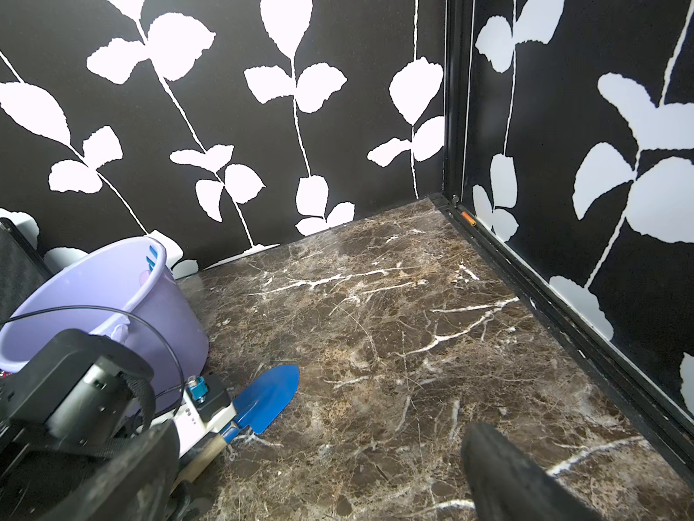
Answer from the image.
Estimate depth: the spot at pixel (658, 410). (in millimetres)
351 mm
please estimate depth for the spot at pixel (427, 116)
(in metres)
0.607 m
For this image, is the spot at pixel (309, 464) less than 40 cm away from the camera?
Yep
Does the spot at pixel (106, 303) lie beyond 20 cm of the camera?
Yep
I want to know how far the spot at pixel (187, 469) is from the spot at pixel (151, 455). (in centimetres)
27.6 cm
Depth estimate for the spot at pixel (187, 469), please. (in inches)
10.9 in
